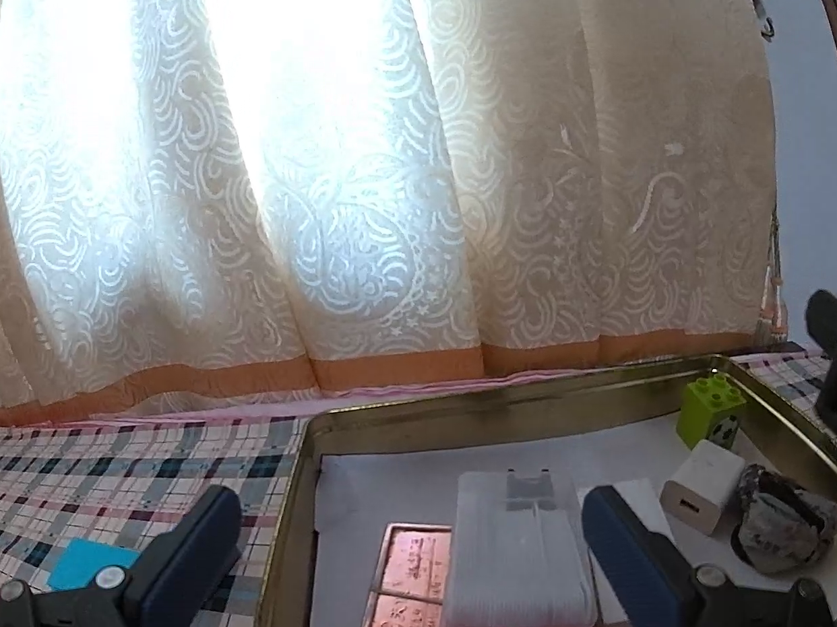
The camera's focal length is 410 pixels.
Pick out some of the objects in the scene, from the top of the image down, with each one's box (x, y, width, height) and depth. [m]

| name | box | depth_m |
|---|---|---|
| green toy brick | [677, 374, 69, 75] | 0.194 |
| white power adapter | [660, 439, 87, 96] | 0.162 |

